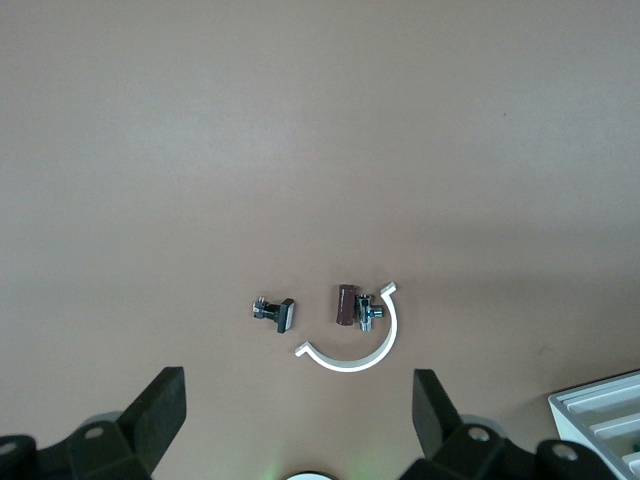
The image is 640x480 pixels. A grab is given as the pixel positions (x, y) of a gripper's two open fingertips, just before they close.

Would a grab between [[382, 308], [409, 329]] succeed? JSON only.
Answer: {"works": false, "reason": "slips"}

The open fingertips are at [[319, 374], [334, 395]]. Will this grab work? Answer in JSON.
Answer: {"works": false, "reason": "misses"}

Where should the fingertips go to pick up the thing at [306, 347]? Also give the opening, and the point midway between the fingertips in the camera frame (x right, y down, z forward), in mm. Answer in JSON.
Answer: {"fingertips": [[362, 343], [392, 360]], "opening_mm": 59, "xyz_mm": [90, 178, 642]}

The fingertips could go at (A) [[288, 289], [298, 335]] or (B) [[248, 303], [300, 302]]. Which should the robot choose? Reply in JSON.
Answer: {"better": "B", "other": "slips"}

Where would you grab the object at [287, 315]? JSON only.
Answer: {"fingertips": [[273, 297], [282, 335]]}

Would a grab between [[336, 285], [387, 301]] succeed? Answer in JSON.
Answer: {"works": false, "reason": "blocked"}

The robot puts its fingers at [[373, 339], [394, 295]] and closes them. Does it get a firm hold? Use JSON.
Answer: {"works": false, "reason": "slips"}

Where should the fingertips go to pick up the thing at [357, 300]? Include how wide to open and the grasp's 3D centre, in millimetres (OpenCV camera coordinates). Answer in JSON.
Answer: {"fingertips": [[344, 331], [366, 284]], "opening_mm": 89, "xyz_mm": [53, 104, 632]}

